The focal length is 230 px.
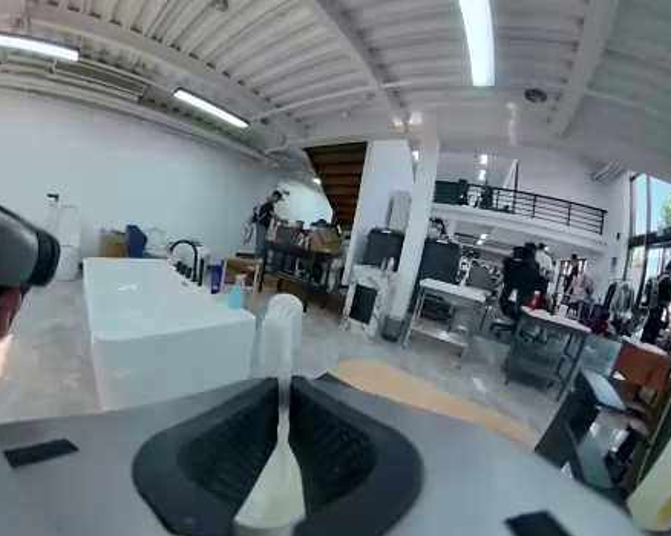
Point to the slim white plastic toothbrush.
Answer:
(278,330)

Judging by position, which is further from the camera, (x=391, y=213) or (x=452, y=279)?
(x=391, y=213)

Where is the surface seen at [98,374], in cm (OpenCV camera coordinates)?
(-87.6, 42.3, 55.2)

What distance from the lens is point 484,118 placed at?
2427mm

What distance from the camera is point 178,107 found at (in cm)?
292.7

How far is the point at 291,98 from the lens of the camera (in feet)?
9.128

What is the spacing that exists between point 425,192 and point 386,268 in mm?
1091

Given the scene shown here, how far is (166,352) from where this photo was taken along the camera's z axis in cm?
73.7

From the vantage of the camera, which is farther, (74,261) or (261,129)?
(261,129)

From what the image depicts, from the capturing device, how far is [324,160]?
4.303m

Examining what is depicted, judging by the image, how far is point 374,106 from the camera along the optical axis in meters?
2.799

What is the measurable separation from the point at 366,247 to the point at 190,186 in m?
3.345

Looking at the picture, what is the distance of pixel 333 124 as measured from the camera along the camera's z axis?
132.67 inches

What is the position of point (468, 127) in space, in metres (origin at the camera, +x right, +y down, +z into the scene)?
(1.729, -1.721, 2.561)

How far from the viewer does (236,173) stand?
4.363 m

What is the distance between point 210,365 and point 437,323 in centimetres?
286.6

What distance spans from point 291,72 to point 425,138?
186.2 cm
